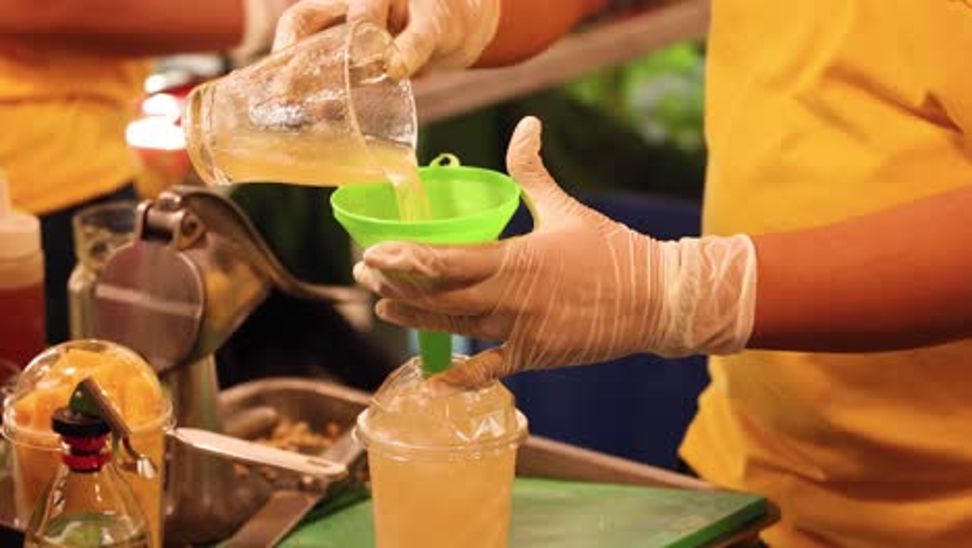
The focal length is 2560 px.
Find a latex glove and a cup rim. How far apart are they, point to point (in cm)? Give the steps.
Latex glove: at (568, 285), depth ≈ 142.7 cm
Cup rim: at (439, 449), depth ≈ 142.3 cm
Gap across the image ≈ 11.6 cm
Depth gap = 142.7 - 142.3 = 0.4 cm
Straight-line distance = √(gap across the image² + depth gap²) = √(11.6² + 0.4²) = 11.6 cm
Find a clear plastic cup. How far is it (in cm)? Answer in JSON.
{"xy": [306, 115], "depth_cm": 144.0}
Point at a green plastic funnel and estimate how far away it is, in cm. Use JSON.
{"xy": [447, 225], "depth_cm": 138.0}
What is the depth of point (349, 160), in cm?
143.9
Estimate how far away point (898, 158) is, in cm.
161.3
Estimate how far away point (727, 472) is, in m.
1.802
